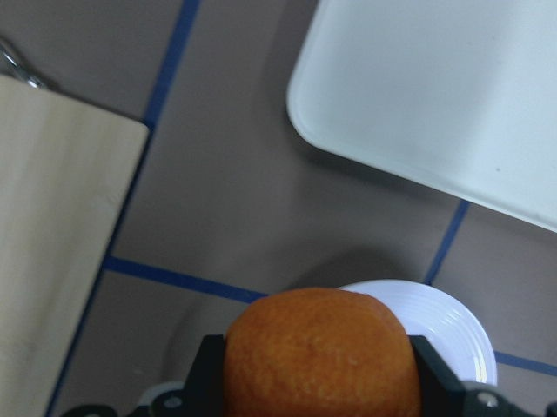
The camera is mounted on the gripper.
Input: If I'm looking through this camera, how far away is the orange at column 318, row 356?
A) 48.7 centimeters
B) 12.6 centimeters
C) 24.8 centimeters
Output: B) 12.6 centimeters
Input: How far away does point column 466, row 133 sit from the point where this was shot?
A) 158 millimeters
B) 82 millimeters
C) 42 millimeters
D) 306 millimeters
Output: D) 306 millimeters
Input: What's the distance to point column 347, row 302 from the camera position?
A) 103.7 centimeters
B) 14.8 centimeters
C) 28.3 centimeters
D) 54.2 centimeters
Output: B) 14.8 centimeters
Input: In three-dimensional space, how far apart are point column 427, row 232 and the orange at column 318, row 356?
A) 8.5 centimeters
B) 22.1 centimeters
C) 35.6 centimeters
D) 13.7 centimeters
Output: B) 22.1 centimeters
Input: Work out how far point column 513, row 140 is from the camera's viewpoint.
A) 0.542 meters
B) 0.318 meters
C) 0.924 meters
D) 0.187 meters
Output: B) 0.318 meters
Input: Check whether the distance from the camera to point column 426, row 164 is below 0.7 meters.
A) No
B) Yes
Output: B) Yes
